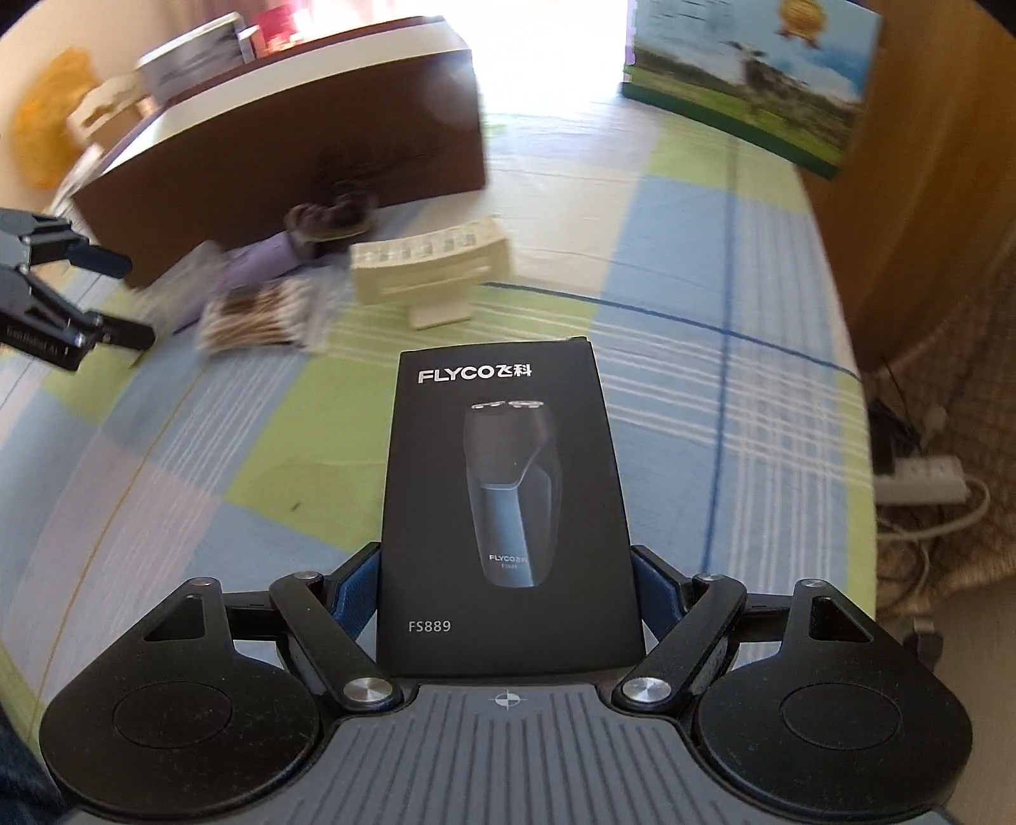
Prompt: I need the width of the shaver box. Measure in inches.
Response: 2.6 inches

